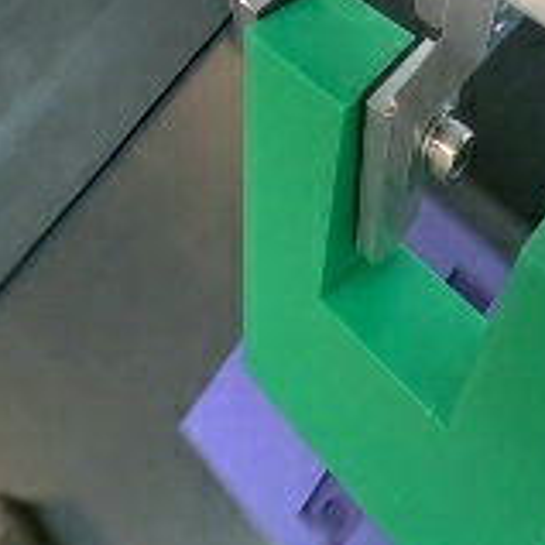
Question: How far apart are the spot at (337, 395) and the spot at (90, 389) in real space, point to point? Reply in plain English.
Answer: It's about 372 mm.

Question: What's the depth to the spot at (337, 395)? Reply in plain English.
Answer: It's roughly 151 mm from the lens.

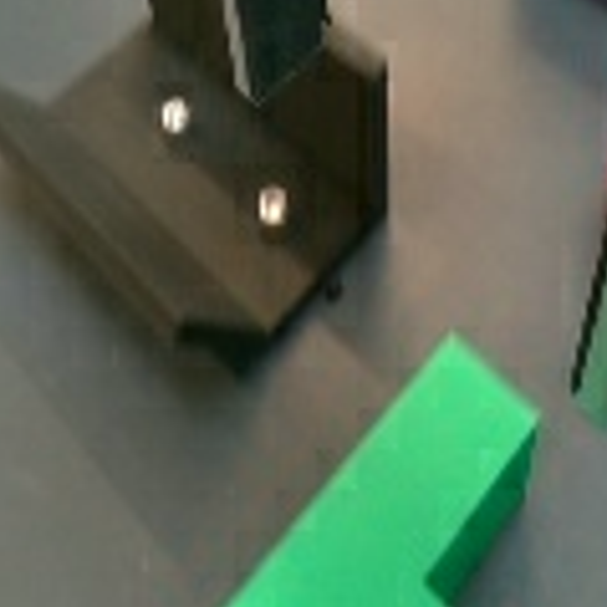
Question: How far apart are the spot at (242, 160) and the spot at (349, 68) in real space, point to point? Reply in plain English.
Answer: It's about 58 mm.

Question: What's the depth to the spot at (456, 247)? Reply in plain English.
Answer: It's roughly 264 mm from the lens.

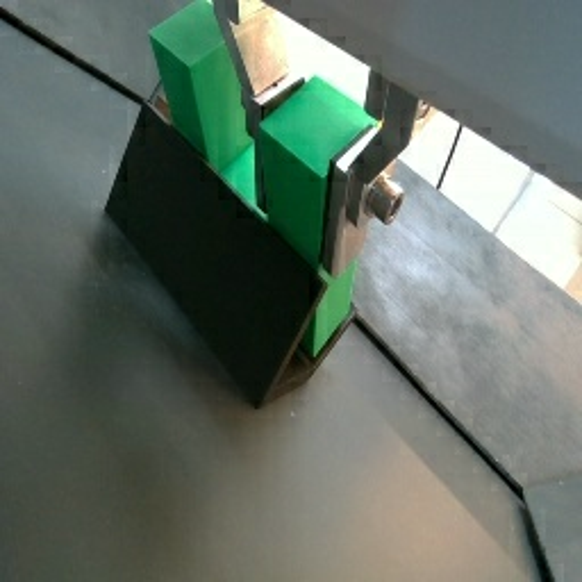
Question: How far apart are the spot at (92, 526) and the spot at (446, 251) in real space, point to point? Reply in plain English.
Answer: It's about 412 mm.

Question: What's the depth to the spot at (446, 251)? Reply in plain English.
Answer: It's roughly 410 mm from the lens.

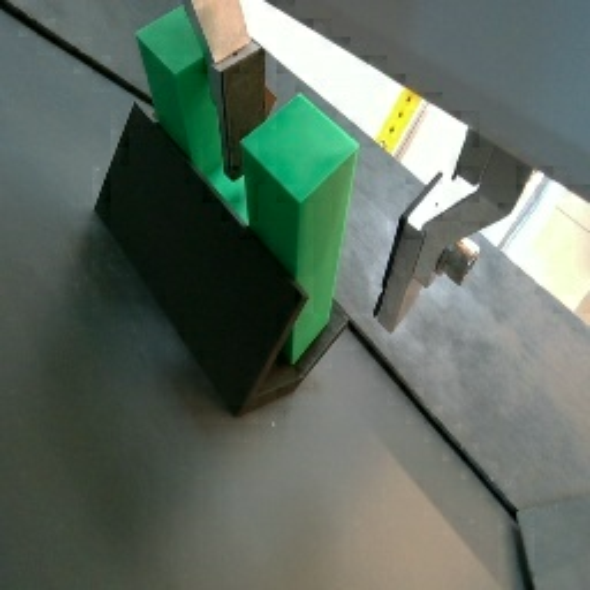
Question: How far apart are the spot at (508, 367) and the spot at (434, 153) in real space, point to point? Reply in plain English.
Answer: It's about 281 mm.

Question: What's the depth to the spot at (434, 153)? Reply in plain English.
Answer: It's roughly 537 mm from the lens.

